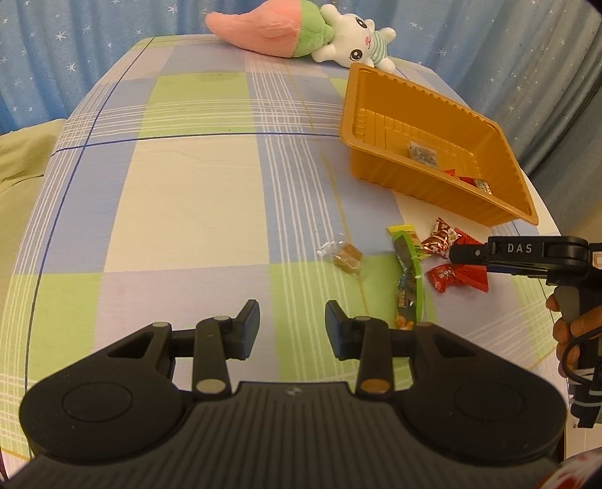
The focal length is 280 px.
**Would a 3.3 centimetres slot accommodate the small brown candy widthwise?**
yes

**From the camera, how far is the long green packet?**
22.2 centimetres

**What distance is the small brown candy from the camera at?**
23.8 centimetres

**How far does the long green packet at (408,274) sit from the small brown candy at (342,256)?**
5.9 centimetres

